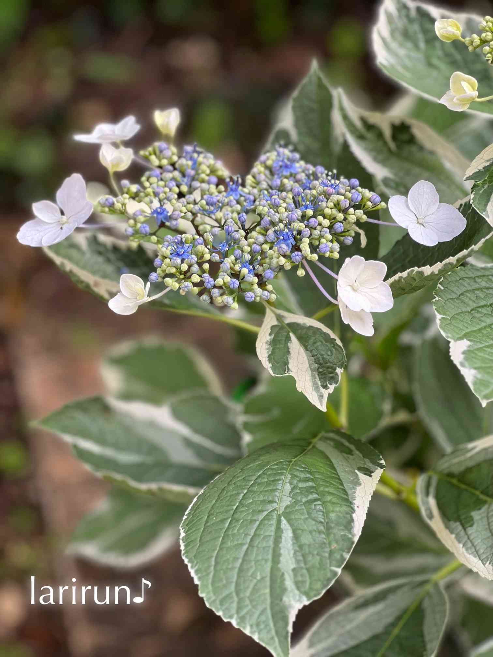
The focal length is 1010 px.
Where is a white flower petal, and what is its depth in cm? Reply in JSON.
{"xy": [43, 232], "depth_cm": 32.7}
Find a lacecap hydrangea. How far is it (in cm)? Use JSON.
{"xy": [236, 220], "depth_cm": 31.2}
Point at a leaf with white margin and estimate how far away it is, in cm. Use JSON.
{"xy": [150, 440], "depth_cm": 42.9}
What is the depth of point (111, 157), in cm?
33.4
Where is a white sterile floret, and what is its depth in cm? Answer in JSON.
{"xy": [426, 215], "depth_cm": 30.7}
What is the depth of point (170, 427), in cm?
43.9
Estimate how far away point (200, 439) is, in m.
0.437
